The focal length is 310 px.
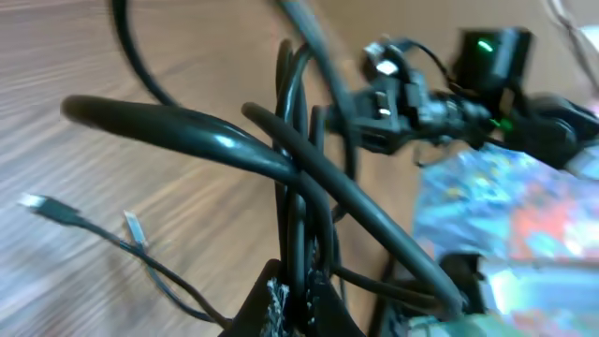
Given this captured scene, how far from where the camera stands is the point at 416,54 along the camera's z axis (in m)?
0.830

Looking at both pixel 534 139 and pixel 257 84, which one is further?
pixel 257 84

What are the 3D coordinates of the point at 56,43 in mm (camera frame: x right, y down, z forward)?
(-246, -127, 304)

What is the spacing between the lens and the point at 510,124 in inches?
12.83

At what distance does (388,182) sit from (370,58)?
411 mm

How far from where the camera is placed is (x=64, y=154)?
10.72 inches

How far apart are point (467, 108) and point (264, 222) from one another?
0.285m

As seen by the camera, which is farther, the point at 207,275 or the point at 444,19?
the point at 444,19

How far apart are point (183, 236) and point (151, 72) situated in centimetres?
20.5

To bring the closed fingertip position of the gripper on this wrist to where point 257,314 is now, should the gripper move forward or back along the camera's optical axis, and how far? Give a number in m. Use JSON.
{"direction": "back", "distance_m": 0.034}

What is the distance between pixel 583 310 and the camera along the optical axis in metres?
0.361

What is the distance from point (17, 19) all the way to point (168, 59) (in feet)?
0.478

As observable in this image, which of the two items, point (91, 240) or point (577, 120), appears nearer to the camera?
point (91, 240)

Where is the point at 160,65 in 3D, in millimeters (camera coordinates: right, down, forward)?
(-178, -131, 385)

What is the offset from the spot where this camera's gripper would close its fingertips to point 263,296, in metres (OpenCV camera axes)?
(-0.007, -0.005, -0.026)

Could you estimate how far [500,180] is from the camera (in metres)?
1.019

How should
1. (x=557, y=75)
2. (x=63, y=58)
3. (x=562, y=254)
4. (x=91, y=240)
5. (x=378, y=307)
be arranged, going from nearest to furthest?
(x=91, y=240) → (x=63, y=58) → (x=378, y=307) → (x=557, y=75) → (x=562, y=254)

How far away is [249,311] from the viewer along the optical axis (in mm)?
63

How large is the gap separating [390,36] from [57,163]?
81.7 centimetres

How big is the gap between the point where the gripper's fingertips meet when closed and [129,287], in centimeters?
24.3

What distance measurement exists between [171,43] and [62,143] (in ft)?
0.677

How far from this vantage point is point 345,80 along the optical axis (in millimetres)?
776

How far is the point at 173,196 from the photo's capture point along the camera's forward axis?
1.091ft

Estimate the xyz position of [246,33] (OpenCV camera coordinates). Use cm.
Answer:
(-9.7, -24.5, 54.7)

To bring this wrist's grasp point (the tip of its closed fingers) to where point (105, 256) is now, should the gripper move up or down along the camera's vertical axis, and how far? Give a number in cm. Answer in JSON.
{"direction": "down", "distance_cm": 4.4}

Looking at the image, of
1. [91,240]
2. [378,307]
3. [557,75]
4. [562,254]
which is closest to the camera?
[91,240]

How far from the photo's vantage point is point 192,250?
0.325 m
